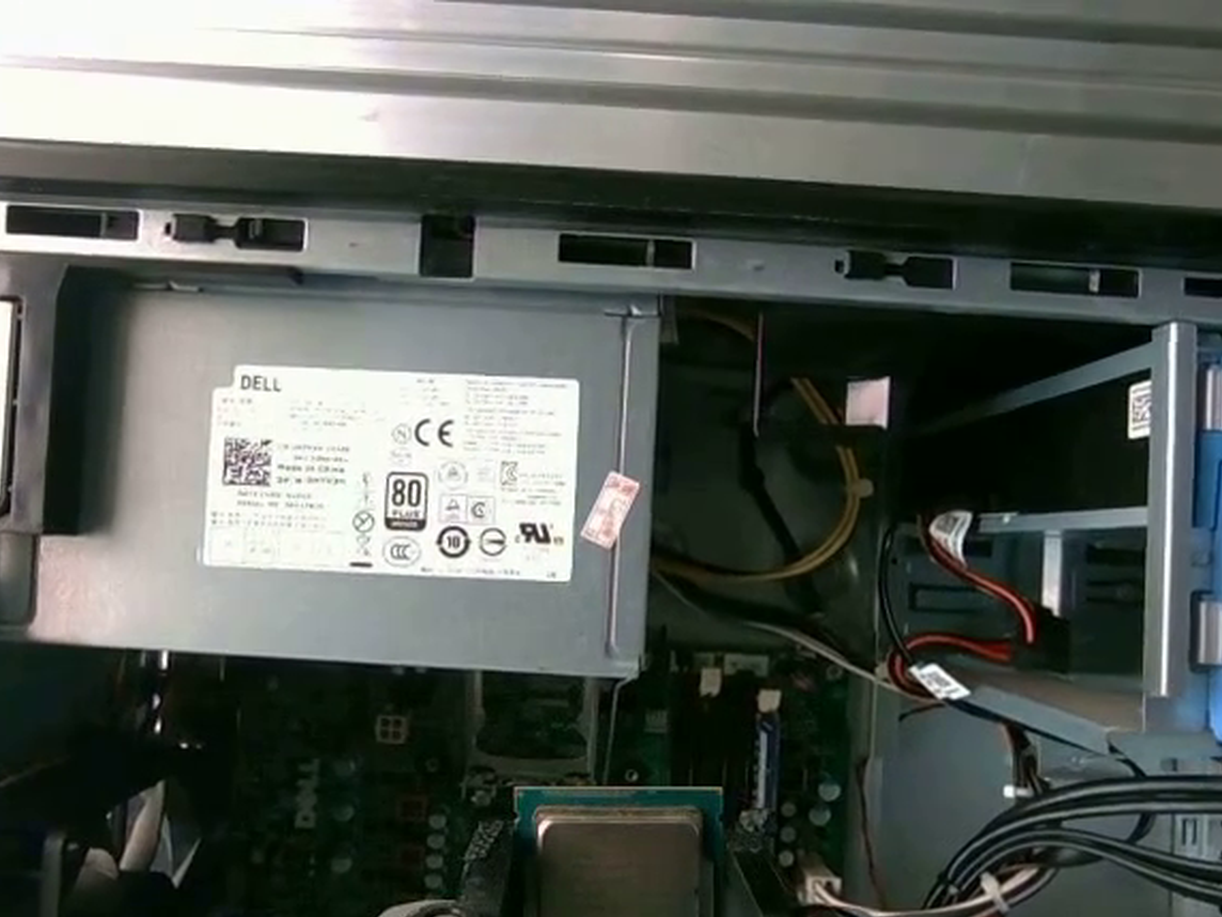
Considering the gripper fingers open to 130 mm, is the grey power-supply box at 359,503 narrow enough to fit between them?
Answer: yes
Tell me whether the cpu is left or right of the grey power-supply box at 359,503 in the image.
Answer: right
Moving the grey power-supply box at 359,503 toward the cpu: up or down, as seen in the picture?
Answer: down
